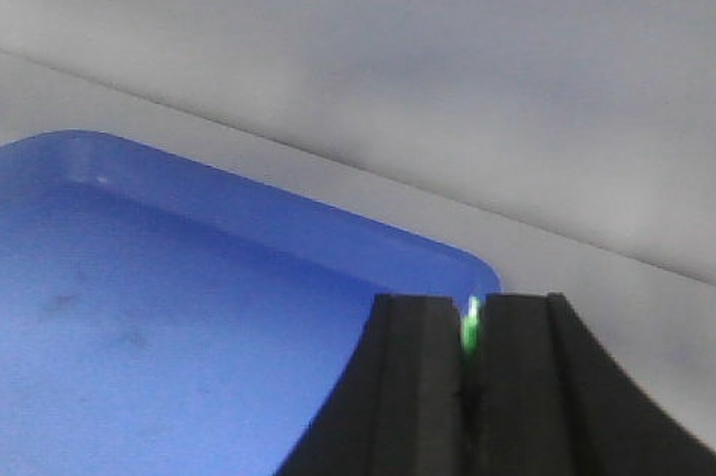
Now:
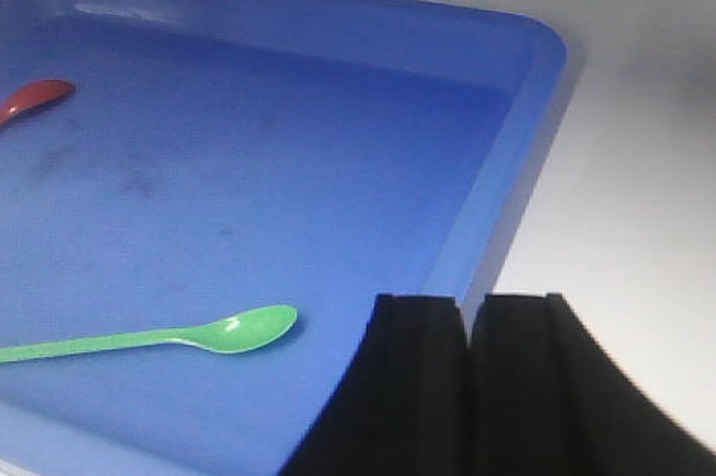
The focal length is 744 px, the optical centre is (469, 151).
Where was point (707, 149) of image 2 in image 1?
hidden
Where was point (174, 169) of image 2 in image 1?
[164, 329]
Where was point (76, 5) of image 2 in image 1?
[93, 175]
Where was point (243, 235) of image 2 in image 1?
[218, 395]
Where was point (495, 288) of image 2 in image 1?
hidden
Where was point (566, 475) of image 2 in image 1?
on the gripper
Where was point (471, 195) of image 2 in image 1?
hidden
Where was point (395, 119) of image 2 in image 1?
[356, 319]
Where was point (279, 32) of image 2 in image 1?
[268, 229]
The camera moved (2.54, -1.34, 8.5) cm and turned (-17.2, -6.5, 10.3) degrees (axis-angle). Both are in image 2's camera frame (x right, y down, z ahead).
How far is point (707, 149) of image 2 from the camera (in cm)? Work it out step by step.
In image 1: hidden, so can't triangulate
Depth ≈ 32.8 cm
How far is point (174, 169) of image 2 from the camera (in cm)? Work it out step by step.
In image 1: (164, 329)
Lens distortion: small
Without the rotation = (164, 329) rotated by (17.2, 6.5, -10.3) degrees = (281, 142)
Parallax in x = 281 - 174 = 107 px
Pixels from centre = 281 - 469 = -188 px
Depth = (focal length × move right - pixels from centre × move ahead) / parallax = (744 × 2.54 - (-188) × 8.5) / 107 = (1889.76 - (-1598)) / 107 = 3487.76 / 107 = 32.6 cm
